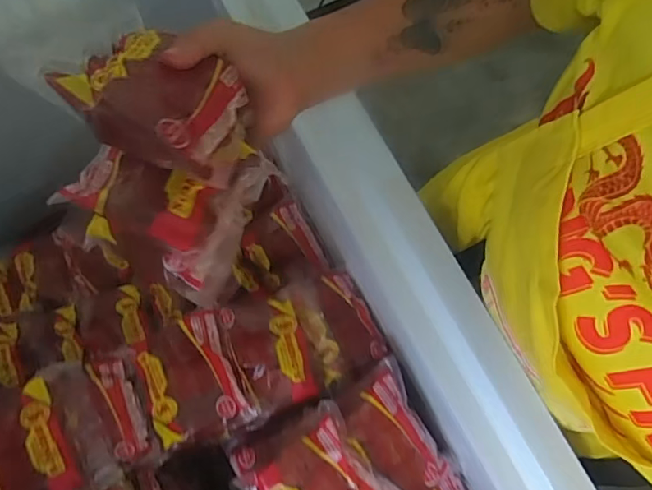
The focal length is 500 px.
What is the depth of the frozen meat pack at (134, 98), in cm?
34.5
